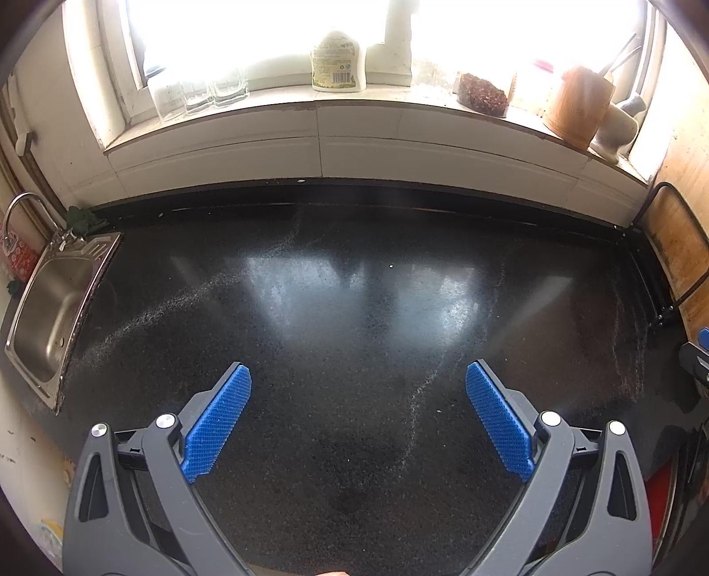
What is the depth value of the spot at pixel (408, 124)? 0.321 metres.
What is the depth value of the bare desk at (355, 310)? 0.327 metres.
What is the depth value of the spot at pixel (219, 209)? 0.435 metres.
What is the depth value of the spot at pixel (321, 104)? 0.303 metres.
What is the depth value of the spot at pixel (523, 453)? 0.058 metres.
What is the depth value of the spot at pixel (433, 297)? 0.337 metres.
